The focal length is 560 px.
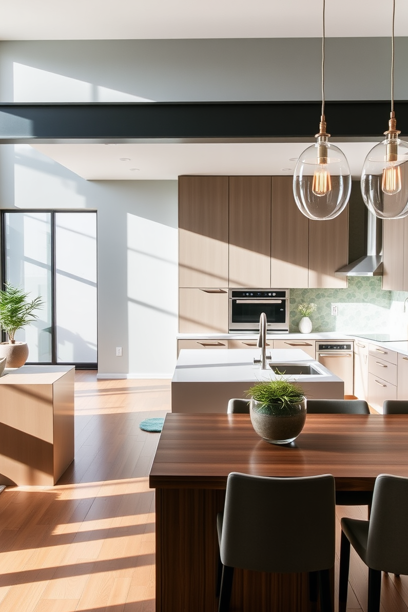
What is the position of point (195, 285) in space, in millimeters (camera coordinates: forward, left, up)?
(7112, 112, 264)

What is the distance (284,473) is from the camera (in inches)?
79.3

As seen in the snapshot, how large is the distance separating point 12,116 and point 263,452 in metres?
3.67

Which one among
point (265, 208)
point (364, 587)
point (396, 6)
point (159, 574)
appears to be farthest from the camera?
point (265, 208)

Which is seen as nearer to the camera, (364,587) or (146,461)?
(364,587)

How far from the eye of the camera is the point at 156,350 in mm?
7825

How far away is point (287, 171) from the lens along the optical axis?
6.71m

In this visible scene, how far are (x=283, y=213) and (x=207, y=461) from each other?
5.31 m

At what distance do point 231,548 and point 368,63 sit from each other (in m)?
4.49

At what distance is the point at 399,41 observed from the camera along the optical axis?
506cm

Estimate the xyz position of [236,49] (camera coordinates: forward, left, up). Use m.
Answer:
(5.05, -0.29, 2.31)

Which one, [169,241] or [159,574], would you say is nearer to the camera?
[159,574]

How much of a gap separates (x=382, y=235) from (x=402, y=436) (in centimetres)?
463

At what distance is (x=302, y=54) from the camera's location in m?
5.04

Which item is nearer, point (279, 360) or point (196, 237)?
point (279, 360)

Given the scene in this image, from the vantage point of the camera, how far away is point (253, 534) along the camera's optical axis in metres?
1.90

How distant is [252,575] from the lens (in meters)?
2.30

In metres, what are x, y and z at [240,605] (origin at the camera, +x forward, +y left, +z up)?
(2.30, -0.15, -1.22)

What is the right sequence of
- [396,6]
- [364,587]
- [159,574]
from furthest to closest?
[396,6], [364,587], [159,574]

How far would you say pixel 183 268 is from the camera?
23.2 feet

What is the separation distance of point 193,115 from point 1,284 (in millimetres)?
4206

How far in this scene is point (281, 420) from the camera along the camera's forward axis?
7.55 feet

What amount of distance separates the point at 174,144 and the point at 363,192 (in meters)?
3.27
